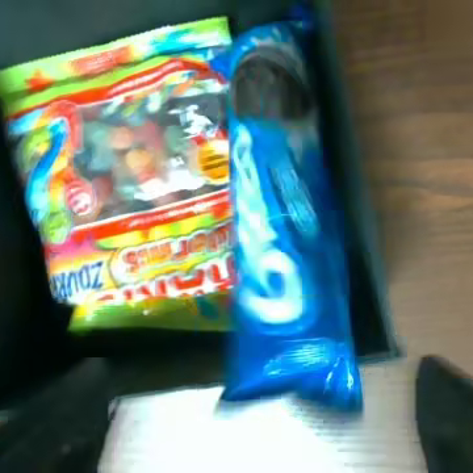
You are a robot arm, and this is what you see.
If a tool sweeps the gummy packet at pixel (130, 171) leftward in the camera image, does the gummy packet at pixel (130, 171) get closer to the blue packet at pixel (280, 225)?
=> no
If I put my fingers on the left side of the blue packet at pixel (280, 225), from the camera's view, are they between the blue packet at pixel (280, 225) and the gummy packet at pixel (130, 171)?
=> yes
